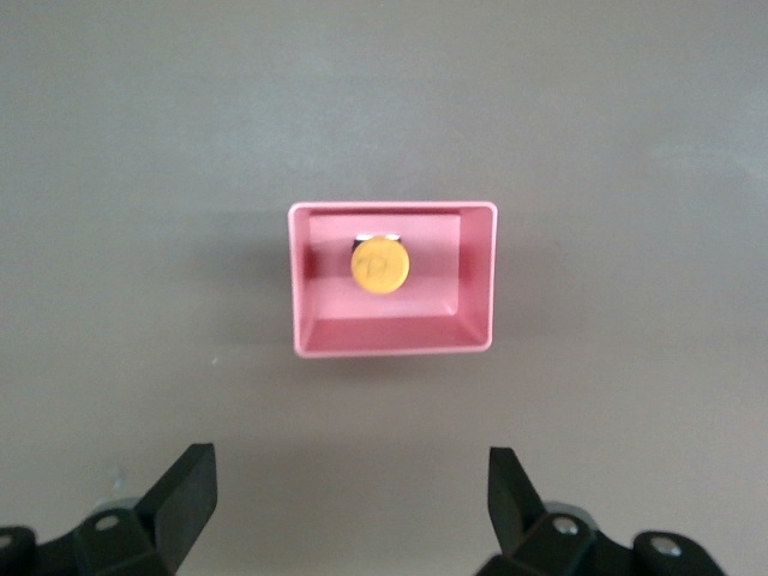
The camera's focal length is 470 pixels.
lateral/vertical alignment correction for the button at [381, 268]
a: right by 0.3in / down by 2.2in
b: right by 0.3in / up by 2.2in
b: right by 0.3in / up by 2.2in
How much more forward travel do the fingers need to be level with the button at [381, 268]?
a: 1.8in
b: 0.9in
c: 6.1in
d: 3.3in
c: 6.1in
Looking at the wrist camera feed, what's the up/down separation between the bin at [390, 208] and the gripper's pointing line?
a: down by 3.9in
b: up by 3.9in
b: up by 3.9in
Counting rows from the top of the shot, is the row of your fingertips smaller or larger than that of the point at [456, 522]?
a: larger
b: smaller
b: smaller
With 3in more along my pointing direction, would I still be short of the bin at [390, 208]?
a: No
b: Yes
b: Yes
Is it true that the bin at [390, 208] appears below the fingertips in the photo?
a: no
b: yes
a: no
